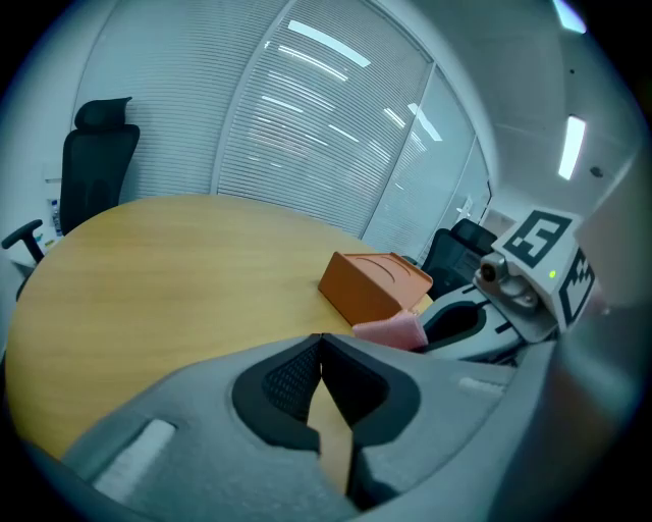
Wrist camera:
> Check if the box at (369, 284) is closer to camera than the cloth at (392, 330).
No.
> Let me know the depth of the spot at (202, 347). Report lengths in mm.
The camera sees the spot at (202, 347) at a depth of 118 mm.
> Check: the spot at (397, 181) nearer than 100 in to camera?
Yes.
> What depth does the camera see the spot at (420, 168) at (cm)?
From where the picture was taken, the spot at (420, 168) is about 111.9 cm away.
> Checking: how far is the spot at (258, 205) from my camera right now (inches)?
Seen from the camera, the spot at (258, 205) lies at a depth of 25.9 in.
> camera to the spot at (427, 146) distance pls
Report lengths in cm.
Measured from the camera, the spot at (427, 146) is 101.7 cm away.
